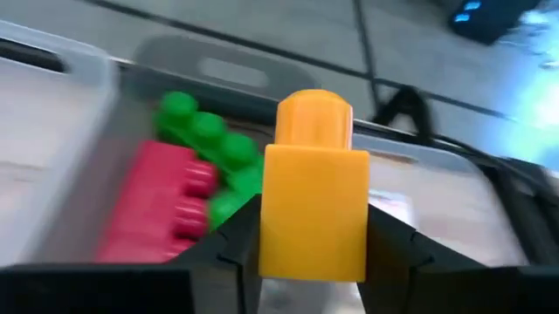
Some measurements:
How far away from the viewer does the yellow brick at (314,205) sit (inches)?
3.3 in
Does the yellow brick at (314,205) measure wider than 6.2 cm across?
No
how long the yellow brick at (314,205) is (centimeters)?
6.2 cm
